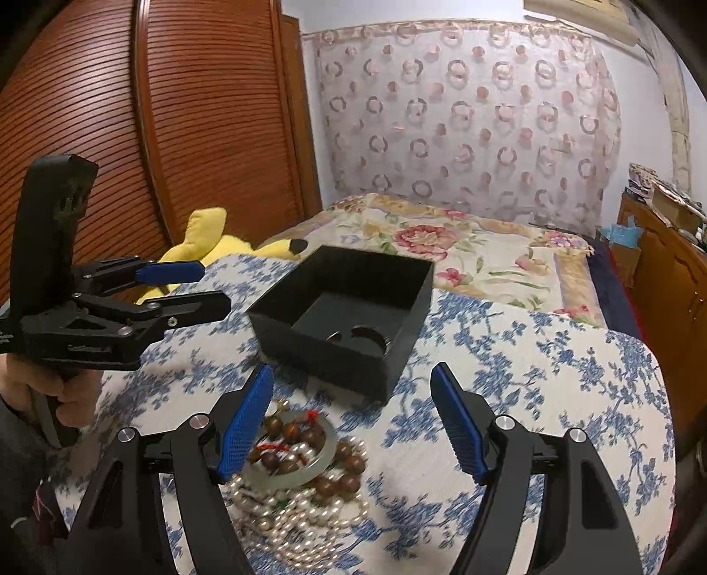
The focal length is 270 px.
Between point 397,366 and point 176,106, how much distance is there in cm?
101.8

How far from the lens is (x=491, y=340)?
23.6 centimetres

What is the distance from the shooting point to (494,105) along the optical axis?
1.296 meters

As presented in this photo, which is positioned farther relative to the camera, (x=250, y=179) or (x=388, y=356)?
(x=250, y=179)

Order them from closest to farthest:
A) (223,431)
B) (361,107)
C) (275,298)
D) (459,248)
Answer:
(223,431) → (275,298) → (459,248) → (361,107)

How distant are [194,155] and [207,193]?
161 millimetres

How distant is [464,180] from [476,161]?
0.587 ft

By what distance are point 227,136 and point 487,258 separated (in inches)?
43.00

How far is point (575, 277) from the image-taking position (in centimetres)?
74.2

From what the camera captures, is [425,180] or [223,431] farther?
[425,180]

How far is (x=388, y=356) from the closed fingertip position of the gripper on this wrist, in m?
0.042

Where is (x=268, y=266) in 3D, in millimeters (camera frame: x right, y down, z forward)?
(-129, -50, 405)

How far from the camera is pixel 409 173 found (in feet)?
6.203

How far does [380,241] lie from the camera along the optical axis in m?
1.066

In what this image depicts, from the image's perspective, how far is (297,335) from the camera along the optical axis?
195 millimetres

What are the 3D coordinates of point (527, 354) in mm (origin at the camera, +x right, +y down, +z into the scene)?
(164, 53, 212)

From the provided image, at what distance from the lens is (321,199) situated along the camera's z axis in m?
2.287

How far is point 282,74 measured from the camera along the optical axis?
932 mm

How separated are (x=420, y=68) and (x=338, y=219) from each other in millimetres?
1376

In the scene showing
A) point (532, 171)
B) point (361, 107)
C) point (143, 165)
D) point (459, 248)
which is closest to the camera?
point (143, 165)

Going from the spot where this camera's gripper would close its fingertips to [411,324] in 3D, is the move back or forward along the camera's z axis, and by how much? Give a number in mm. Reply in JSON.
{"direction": "forward", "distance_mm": 76}

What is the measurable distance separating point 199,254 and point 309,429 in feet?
2.002

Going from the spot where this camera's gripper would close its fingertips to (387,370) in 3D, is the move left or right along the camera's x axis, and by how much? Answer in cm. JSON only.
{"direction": "right", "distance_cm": 2.2}

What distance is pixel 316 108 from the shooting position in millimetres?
1836

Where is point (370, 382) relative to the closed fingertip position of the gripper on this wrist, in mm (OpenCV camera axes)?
(12, 24, 59)

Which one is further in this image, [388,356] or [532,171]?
[532,171]

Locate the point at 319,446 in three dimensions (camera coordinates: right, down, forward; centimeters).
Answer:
(-2.2, 9.8, 16.2)
